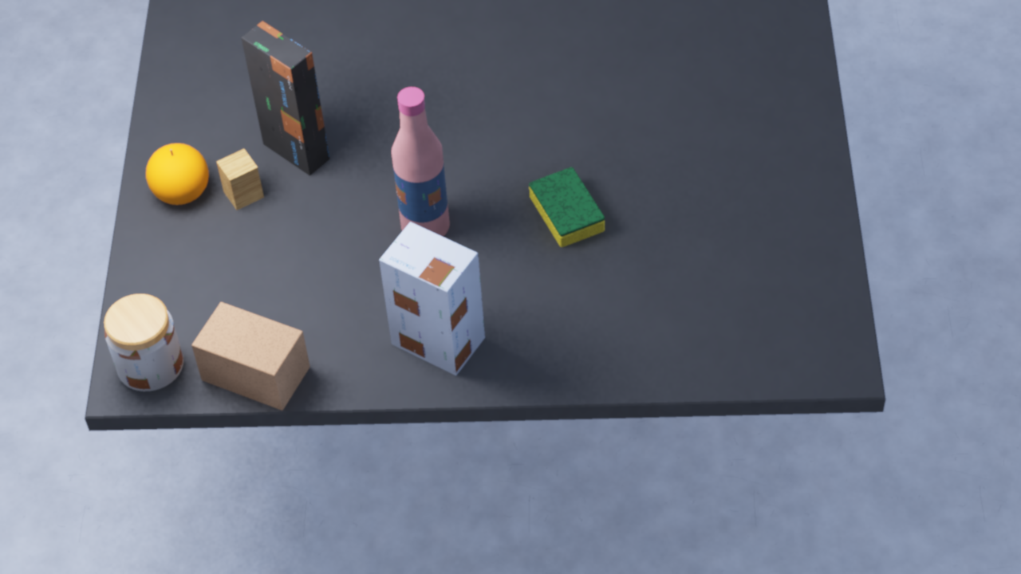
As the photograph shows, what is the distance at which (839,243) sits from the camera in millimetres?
2378

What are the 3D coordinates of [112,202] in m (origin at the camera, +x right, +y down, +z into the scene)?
(-0.677, -0.143, 3.329)

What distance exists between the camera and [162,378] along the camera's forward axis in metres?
2.266

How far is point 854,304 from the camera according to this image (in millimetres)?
2321

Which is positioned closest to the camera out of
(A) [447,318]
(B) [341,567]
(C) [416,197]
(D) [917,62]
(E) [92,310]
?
(A) [447,318]

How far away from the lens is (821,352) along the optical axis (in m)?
2.280

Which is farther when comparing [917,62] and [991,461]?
[917,62]

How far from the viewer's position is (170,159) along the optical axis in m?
2.408

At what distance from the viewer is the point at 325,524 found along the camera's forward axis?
9.606 feet

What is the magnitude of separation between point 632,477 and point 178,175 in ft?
3.009

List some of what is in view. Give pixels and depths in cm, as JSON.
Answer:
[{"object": "bottle", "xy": [419, 167], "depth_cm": 229.2}]

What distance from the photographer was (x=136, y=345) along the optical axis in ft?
7.249

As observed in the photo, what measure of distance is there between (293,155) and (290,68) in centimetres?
17.3

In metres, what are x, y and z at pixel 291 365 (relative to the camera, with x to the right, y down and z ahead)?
(-0.251, 0.090, 2.240)

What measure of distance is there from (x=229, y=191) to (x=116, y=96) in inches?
44.31

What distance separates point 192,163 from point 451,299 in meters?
0.439

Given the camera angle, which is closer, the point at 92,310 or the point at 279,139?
the point at 279,139

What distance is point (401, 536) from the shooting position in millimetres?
2911
